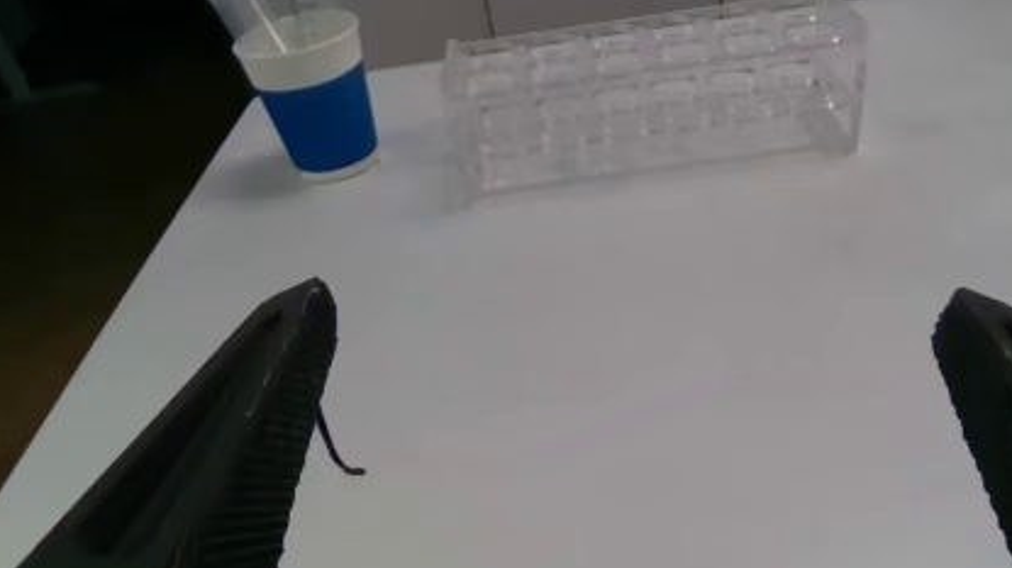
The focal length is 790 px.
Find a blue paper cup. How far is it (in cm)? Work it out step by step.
Location: (308, 81)
Edge pixels: (292, 21), (335, 179)
Size in pixels = sqrt((335 - 292)**2 + (179 - 21)**2) = 164 px
Real size ~ 10.0 cm
Distance from the camera = focal length * real size / size in pixels = 790 * 10.0 / 164 = 48.2 cm
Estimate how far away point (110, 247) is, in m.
2.114
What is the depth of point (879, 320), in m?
0.356
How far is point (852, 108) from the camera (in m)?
0.451
